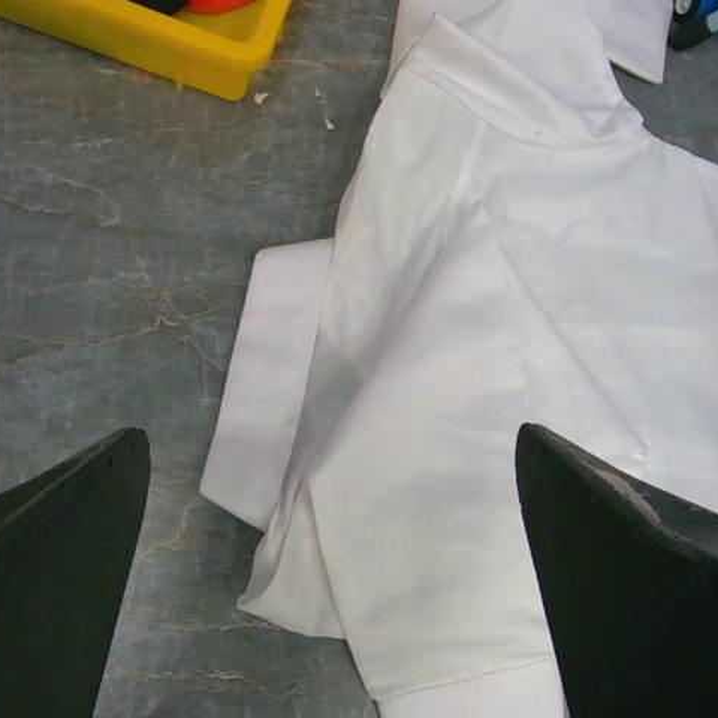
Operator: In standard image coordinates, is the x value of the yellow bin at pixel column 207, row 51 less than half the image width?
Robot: yes
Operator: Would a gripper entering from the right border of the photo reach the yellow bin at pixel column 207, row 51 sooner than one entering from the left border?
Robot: no
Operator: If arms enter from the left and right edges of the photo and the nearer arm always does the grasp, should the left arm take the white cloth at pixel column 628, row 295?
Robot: no
